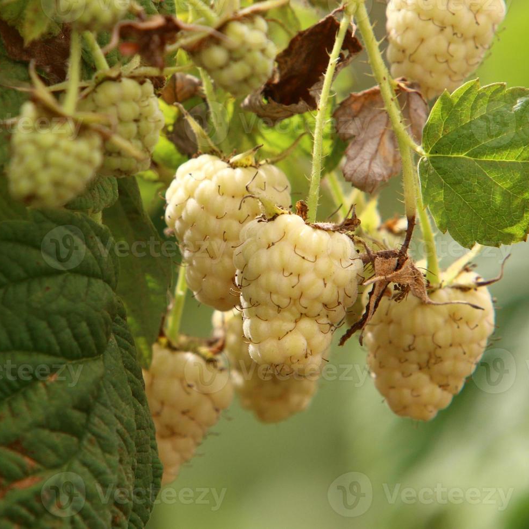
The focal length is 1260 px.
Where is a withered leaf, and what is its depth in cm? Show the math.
Pixel: (302, 71)
Edges: (260, 116), (350, 30)
Size in pixels = sqrt((350 - 260)^2 + (116 - 30)^2) = 124 px
Real size ≈ 1.9 cm
Depth = focal length * real size / size in pixels = 1260 * 1.9 / 124 = 19.3 cm
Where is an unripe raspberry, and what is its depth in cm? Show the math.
Pixel: (293, 290)
Edges: (290, 371), (296, 216)
Size in pixels = sqrt((296 - 290)^2 + (371 - 216)^2) = 155 px
Real size ≈ 2.2 cm
Depth = focal length * real size / size in pixels = 1260 * 2.2 / 155 = 17.9 cm
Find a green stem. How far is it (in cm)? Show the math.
Pixel: (321, 121)
Edges: (307, 221), (344, 15)
Size in pixels = sqrt((344 - 307)^2 + (221 - 15)^2) = 209 px
Real size ≈ 3.0 cm
Depth = focal length * real size / size in pixels = 1260 * 3.0 / 209 = 18.1 cm
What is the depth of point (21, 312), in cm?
16.5
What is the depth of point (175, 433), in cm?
22.3
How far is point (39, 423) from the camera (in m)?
0.161
